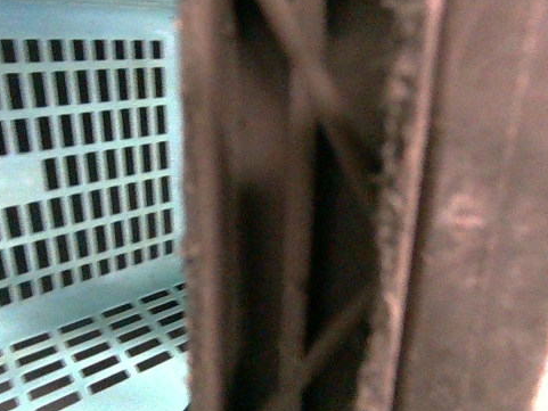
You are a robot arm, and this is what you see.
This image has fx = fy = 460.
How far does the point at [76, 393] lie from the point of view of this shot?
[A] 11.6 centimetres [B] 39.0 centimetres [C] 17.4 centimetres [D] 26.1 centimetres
[D]
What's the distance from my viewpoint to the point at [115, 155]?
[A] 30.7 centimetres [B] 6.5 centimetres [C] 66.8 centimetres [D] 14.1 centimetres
[A]
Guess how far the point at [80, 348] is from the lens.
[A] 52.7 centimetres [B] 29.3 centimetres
[B]
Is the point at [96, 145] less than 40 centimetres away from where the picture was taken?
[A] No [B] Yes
[B]
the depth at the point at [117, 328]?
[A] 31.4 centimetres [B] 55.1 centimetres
[A]
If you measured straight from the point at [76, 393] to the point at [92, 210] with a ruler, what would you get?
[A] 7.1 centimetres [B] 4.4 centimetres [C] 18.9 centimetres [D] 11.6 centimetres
[D]
